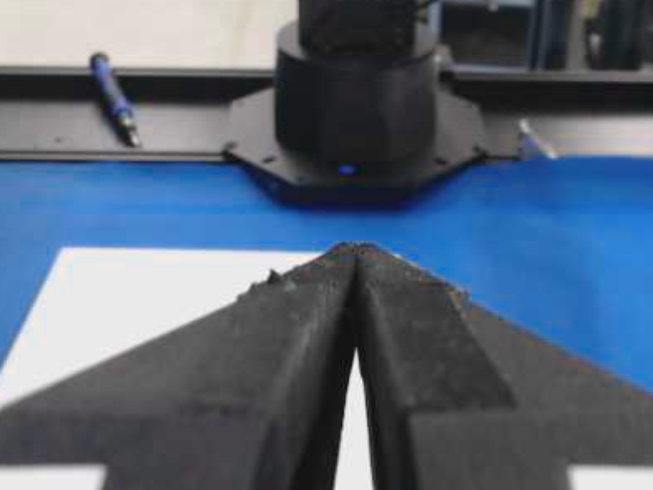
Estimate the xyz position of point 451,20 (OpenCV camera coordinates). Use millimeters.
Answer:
(292, -527, 2474)

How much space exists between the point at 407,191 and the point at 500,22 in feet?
5.965

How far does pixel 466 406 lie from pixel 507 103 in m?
0.844

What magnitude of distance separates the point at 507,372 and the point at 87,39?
316.3cm

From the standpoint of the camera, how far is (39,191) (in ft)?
2.529

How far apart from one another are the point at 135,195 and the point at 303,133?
0.427ft

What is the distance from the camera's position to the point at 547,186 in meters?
0.781

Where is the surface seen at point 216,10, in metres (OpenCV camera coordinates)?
(-0.345, -0.737, 3.329)

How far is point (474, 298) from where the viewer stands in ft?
2.158

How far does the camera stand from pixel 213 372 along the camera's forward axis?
0.105 metres

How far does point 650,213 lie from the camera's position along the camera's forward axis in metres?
0.747

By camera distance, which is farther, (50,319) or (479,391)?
(50,319)

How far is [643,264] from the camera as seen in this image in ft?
2.266

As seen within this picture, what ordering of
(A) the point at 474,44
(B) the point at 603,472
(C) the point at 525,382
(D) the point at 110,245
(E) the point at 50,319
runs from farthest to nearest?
(A) the point at 474,44 > (D) the point at 110,245 > (E) the point at 50,319 > (C) the point at 525,382 > (B) the point at 603,472

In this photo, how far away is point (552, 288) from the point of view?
667mm

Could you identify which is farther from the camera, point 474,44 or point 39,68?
point 474,44

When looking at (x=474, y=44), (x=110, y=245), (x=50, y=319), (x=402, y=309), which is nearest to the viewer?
(x=402, y=309)

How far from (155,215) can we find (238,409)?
657 millimetres

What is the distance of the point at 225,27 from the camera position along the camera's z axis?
321.3 centimetres

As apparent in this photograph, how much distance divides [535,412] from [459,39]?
246.7cm

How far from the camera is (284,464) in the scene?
0.350 feet

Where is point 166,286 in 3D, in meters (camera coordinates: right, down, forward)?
(-0.100, 0.026, 0.666)

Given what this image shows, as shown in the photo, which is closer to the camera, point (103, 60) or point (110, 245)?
point (110, 245)
